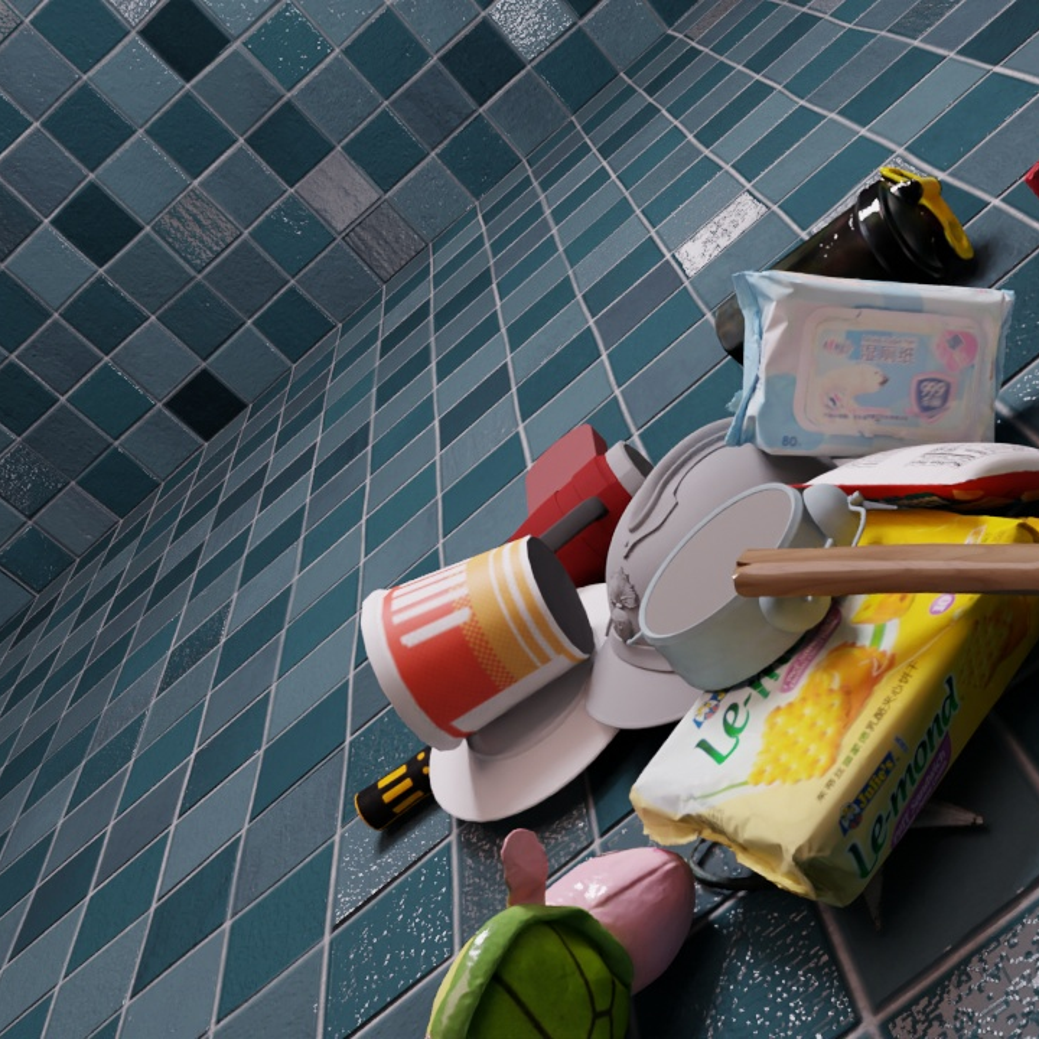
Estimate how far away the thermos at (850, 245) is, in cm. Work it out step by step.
Opposite edges: (714, 318), (962, 224)
Actual size across the view ≈ 22.2 cm
Size in pixels = √((962 - 714)² + (318 - 224)²) = 265 px
Focal length ≈ 1320 px
Distance = focal length · actual size / size in pixels = 1320 · 22.2 / 265 = 110.6 cm
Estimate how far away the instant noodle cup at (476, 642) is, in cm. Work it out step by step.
Opposite edges: (382, 689), (567, 574)
Actual size across the view ≈ 15.3 cm
Size in pixels = √((567 - 382)² + (689 - 574)²) = 218 px
Distance = focal length · actual size / size in pixels = 1320 · 15.3 / 218 = 92.6 cm
